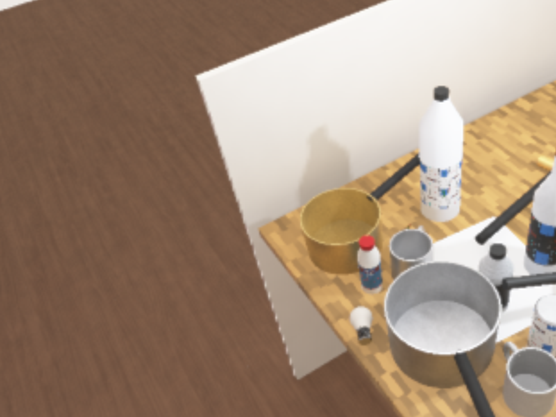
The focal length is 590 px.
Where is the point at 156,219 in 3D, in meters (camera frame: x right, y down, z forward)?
(-0.520, 0.049, 2.634)

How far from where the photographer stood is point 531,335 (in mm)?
964

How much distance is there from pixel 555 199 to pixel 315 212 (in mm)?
509

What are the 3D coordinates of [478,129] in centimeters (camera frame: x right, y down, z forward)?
(52.1, -20.6, 149.0)

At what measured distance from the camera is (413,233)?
1.164 meters

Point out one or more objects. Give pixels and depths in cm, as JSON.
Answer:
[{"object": "bottle", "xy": [369, 265], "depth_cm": 111.2}, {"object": "can", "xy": [551, 324], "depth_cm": 90.3}, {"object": "mug", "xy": [531, 376], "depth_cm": 96.4}]

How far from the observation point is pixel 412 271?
1.055m

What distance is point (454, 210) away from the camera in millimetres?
1266

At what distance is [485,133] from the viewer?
4.837ft

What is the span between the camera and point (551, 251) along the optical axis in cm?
105.6

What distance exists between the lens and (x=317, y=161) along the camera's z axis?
142.1 cm

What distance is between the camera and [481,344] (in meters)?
0.914
